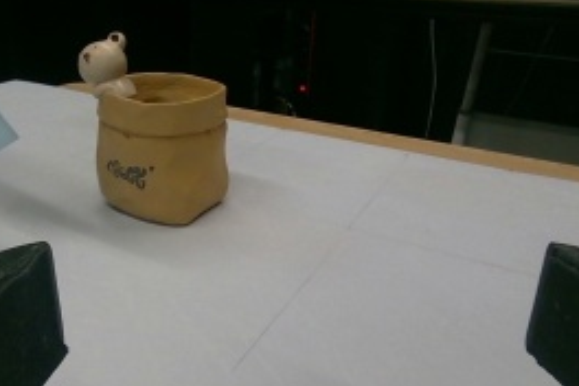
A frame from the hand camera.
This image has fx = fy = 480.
width across the pot at (161, 145): 7.7 cm
the pot at (161, 145) distance from viewpoint: 26.8 cm
